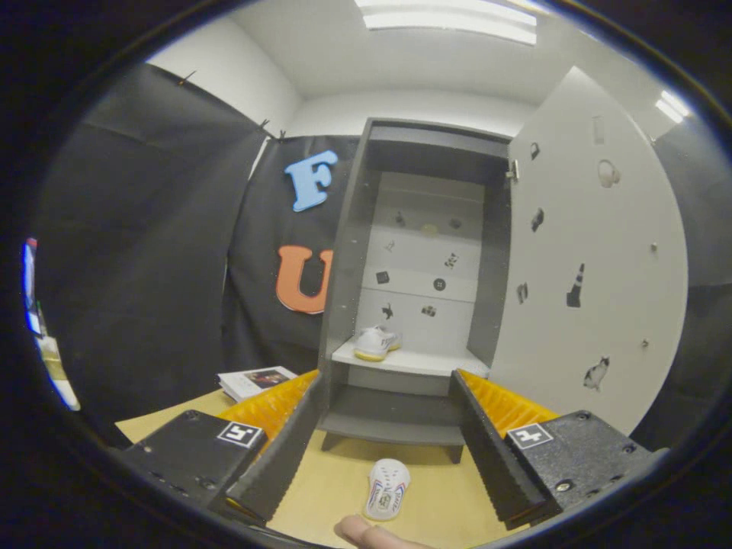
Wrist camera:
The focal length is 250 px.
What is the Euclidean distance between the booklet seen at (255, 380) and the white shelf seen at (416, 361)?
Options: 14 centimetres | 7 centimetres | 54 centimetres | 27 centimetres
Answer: 54 centimetres
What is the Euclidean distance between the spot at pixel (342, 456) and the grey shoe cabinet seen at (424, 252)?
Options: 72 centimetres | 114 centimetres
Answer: 72 centimetres
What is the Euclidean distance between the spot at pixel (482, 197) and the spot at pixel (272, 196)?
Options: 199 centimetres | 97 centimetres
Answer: 97 centimetres
